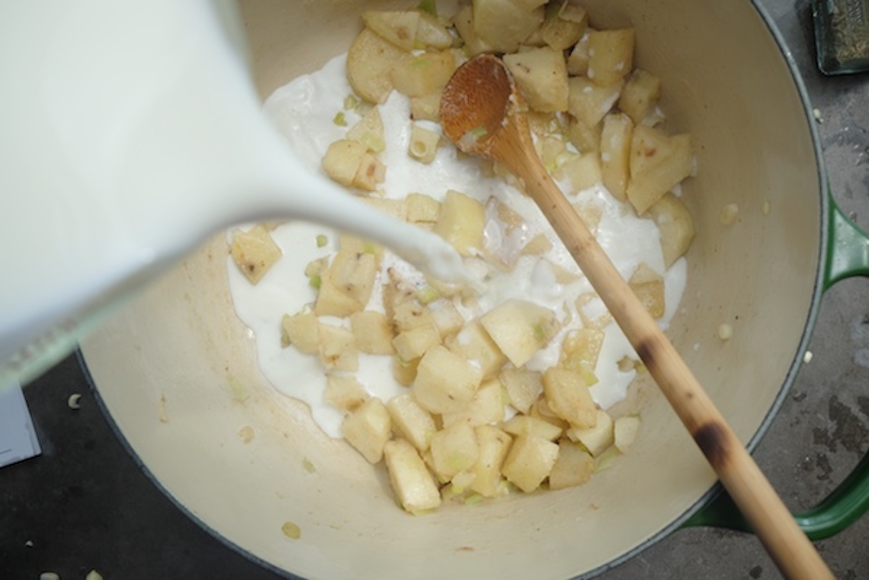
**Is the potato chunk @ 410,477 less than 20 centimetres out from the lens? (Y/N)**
N.

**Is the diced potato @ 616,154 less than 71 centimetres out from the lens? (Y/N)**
Y.

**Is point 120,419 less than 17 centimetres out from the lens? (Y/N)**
N.

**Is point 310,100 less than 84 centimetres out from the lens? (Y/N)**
Y.

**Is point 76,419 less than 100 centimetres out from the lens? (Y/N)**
Y.

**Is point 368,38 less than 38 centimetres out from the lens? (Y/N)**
N.

